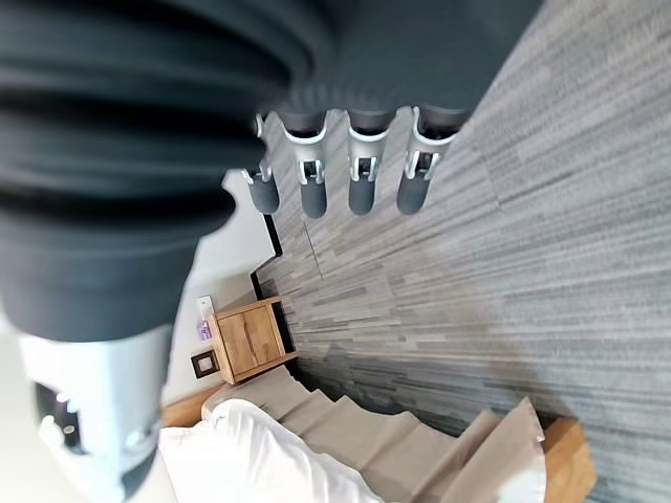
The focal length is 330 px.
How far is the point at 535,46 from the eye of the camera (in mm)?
583

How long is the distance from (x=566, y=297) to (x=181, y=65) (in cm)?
79.2

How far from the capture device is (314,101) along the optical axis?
7.5 centimetres

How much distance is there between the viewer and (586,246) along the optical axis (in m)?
0.600

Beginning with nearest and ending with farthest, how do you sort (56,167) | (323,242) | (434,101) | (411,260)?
(56,167)
(434,101)
(411,260)
(323,242)

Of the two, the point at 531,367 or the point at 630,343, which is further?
the point at 531,367

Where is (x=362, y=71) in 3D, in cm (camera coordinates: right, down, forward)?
(0.9, -4.2, 7.0)

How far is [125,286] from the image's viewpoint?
0.059m

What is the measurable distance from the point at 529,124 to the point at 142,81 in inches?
29.96

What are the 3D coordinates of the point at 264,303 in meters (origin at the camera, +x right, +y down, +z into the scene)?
(-0.312, 0.193, 1.888)

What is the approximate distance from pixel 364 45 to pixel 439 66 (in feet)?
0.073

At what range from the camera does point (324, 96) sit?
7.5 cm

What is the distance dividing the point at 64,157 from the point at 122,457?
0.068 metres

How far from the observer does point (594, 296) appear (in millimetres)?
611

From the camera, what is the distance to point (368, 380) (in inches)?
53.70

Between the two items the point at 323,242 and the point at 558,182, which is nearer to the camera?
the point at 558,182

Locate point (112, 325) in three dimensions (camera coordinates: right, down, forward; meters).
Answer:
(-0.038, 0.010, 0.061)

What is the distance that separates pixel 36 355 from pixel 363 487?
733 mm

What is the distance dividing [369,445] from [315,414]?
253 millimetres

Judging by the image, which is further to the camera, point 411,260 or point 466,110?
point 411,260

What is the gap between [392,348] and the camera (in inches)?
46.19

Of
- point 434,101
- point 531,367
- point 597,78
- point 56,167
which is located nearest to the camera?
point 56,167

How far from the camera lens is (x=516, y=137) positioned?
0.654 m
